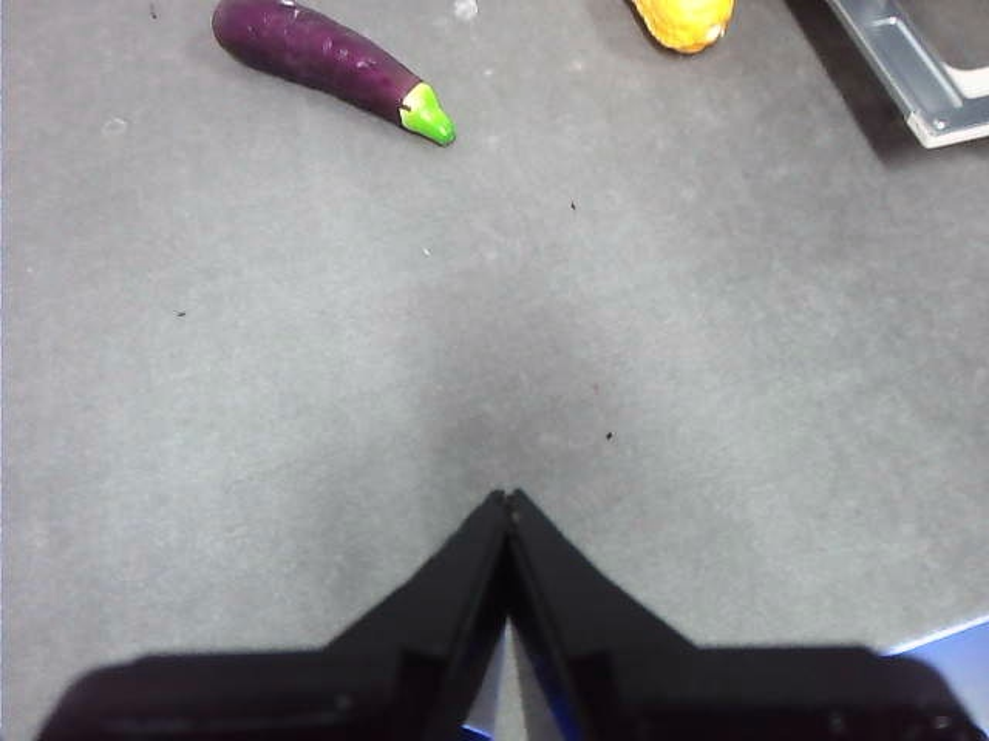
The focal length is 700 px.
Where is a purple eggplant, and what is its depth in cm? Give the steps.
Location: (280, 37)
Edges: (327, 91), (352, 31)
Apparent span = √((352 − 327)² + (91 − 31)²) = 65 px
Real span ≈ 3.6 cm
Depth = focal length × real span ÷ apparent span = 700 × 3.6 ÷ 65 = 38.8 cm
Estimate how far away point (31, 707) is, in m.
0.296
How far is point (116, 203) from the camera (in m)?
0.408
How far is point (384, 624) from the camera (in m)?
0.084
